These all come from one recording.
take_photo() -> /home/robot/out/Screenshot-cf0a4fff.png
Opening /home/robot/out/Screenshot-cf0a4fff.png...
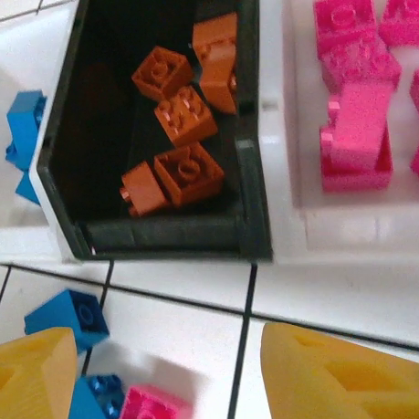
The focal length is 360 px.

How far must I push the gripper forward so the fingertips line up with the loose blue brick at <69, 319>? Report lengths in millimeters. About 99 millimeters
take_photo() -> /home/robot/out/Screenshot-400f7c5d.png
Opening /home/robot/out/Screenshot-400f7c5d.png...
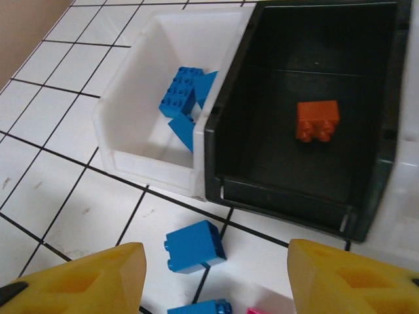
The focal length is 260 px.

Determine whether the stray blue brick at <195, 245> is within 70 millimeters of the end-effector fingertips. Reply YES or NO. NO
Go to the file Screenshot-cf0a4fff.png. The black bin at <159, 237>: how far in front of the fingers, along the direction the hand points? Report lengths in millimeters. About 102 millimeters
